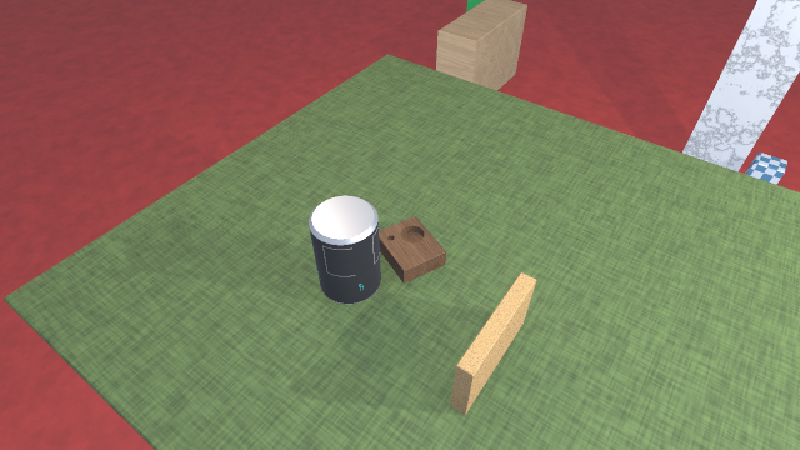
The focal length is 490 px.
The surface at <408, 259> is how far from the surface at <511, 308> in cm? 15.8cm
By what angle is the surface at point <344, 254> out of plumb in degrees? 0 degrees
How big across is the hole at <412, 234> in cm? 3.0cm
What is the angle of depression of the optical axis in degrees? 45 degrees
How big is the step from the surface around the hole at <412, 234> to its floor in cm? 1.2cm
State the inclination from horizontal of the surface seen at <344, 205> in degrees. 0 degrees
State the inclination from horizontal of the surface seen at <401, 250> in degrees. 0 degrees
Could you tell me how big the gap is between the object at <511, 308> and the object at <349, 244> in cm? 14.4cm
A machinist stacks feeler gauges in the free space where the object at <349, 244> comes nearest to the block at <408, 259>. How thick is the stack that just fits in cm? 1.7cm
